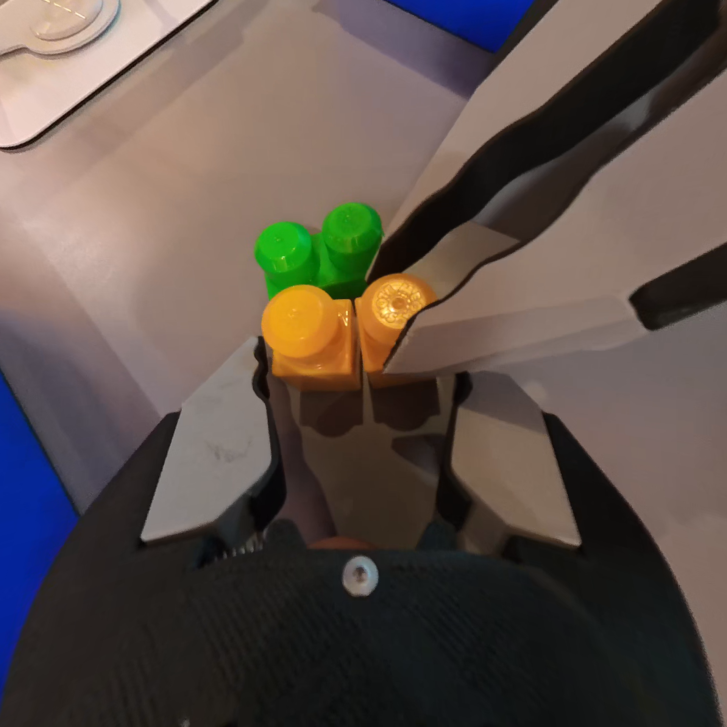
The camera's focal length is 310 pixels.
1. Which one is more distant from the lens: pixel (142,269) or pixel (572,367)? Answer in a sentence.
Pixel (142,269) is more distant.
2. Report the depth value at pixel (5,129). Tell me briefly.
Around 22.7 centimeters.
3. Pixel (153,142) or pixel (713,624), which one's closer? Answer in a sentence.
That would be pixel (713,624).
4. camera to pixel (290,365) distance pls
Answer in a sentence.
Pixel (290,365) sits about 11.4 centimeters away.
